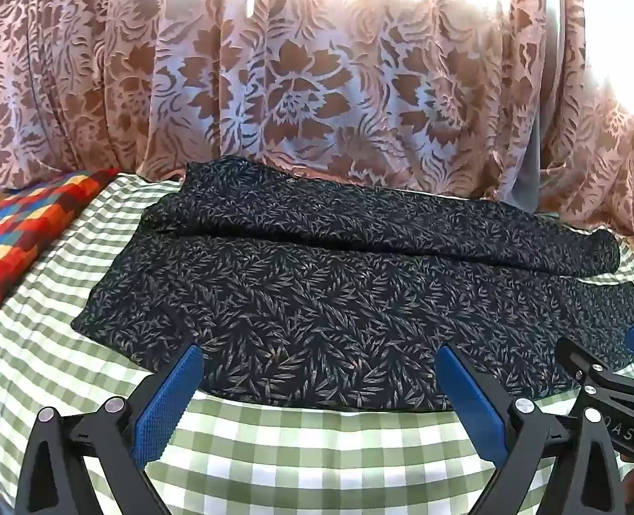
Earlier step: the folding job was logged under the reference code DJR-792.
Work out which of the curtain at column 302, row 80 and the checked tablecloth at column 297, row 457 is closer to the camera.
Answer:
The checked tablecloth
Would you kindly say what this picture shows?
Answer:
The picture shows a dark, leaf-patterned piece of fabric laid out on a green and white checked cloth, with black and blue gripper fingers in front of it.
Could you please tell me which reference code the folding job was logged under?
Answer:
The folding job was logged under DJR-792.
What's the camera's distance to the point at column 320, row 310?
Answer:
About 23.3 cm
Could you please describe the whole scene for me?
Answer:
A dark fabric item with a pale leaf pattern lies partly folded on a green and white checked cloth. Black gripper fingers with blue pads reach in from the bottom of the view, and a colourful checked fabric is at the left. Behind everything hang brownish-pink curtains with a floral pattern.
